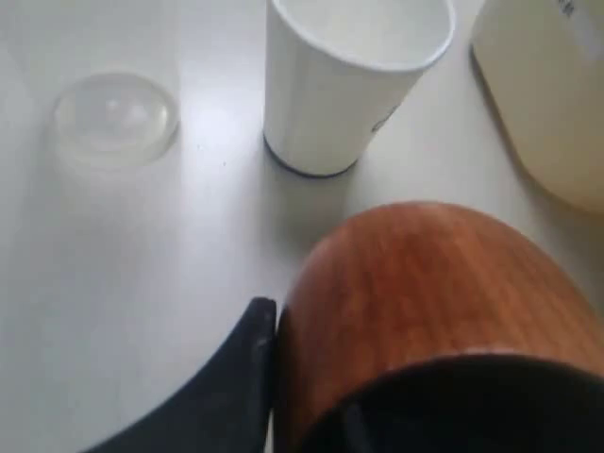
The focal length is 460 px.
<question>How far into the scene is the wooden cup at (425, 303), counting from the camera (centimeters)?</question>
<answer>Approximately 7.7 centimeters.</answer>
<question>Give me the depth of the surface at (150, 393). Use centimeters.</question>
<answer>Somewhere near 17.3 centimeters.</answer>
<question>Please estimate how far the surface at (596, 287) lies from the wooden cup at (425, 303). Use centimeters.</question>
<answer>~19.7 centimeters</answer>
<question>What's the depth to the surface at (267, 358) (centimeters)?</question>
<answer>Roughly 9.0 centimeters from the viewpoint.</answer>
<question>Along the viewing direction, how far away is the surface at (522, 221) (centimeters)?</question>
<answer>Maybe 24.0 centimeters.</answer>
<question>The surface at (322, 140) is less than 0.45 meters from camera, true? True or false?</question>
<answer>true</answer>
